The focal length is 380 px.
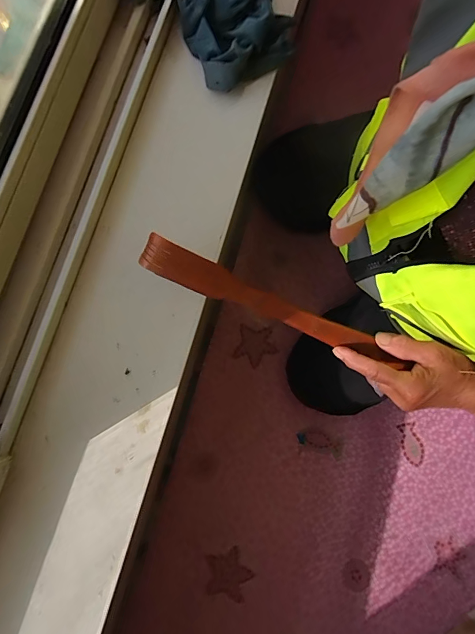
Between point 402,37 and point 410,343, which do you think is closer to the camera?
point 410,343

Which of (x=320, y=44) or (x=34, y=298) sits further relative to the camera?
(x=320, y=44)

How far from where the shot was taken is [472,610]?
26.75 inches

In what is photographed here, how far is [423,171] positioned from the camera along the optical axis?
0.816 feet

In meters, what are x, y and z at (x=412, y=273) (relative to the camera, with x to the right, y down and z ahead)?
(0.148, -0.037, 0.316)

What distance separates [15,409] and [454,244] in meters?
0.45

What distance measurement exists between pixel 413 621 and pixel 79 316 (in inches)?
28.97

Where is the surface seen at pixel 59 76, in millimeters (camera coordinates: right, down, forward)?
(-188, -254, 382)

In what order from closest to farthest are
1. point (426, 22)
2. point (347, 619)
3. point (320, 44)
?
point (426, 22) → point (347, 619) → point (320, 44)

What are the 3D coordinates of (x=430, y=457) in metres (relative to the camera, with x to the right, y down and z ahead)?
(0.348, 0.249, 0.701)

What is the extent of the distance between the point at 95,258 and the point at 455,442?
68.8 cm

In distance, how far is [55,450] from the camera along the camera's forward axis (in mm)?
402

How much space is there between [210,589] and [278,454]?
9.37 inches

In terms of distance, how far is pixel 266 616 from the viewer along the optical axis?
666mm

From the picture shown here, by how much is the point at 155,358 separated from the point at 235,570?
1.489ft

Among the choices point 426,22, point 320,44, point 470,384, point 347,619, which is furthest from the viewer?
point 320,44

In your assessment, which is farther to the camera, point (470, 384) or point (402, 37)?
point (402, 37)

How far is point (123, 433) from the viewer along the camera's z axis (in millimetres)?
408

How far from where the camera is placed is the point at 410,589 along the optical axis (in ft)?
2.24

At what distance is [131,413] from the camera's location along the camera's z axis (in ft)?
1.35

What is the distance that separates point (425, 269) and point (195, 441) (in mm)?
510

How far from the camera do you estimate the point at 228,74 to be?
42.2cm

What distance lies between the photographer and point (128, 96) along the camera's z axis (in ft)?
1.42
